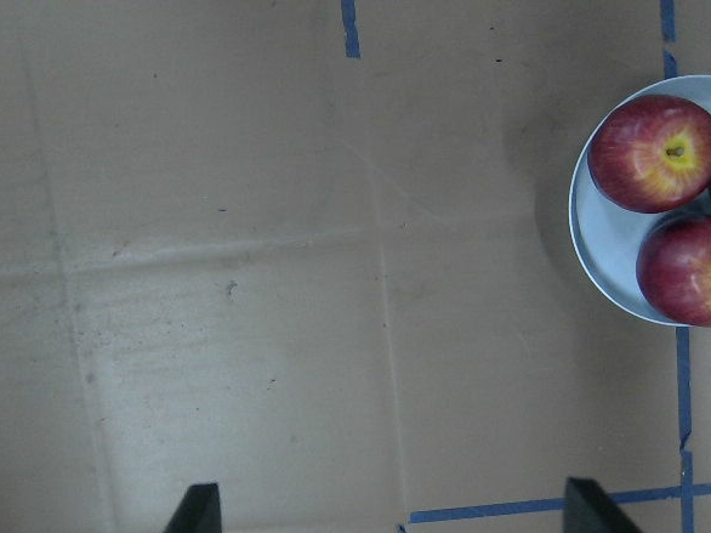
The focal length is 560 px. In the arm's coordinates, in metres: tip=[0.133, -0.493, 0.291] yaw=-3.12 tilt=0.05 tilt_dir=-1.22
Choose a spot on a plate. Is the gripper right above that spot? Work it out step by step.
Plate: pixel (607, 231)
Going straight down, the gripper lands at: (371, 344)
Gap right in the picture ≈ 0.183 m
Gap up in the picture ≈ 0.085 m
Picture right, in the arm's axes = (cos(yaw), sin(yaw)) = (cos(-3.12), sin(-3.12)) = (-1.000, -0.022)
Picture up, in the arm's axes = (-sin(yaw), cos(yaw)) = (0.022, -1.000)
Move = gap right * picture right + gap up * picture up = 0.183 * (-1.000, -0.022) + 0.085 * (0.022, -1.000) = (-0.181, -0.089) m
New position = tip + move = (0.133, -0.493) + (-0.181, -0.089) = (-0.048, -0.582) m
Distance to move = sqrt((-0.181)^2 + (-0.089)^2) = 0.202 m
Lined up (within 0.02 m)? 0.202 >= 0.02, so no
